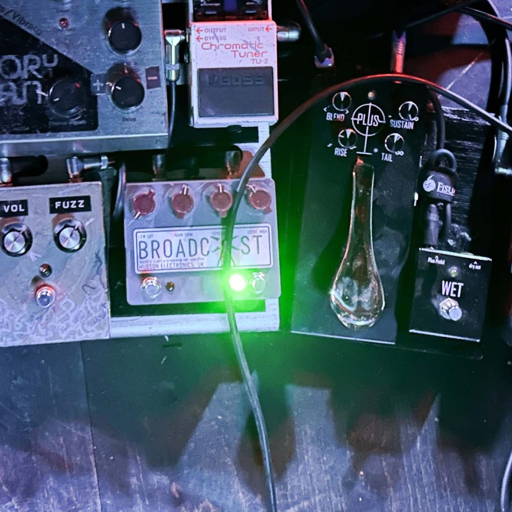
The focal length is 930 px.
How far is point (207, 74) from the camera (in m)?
0.663
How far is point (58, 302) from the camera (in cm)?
70.2
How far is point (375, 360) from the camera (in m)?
0.773
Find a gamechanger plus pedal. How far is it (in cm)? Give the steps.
Pixel: (359, 212)
Edge pixels: (338, 337), (378, 87)
Size in the image = √((378 − 338)² + (337 − 87)²) = 253 px
Real size ≈ 19.8 cm
Distance from the camera = focal length × real size ÷ size in the image = 930 × 19.8 ÷ 253 = 72.8 cm
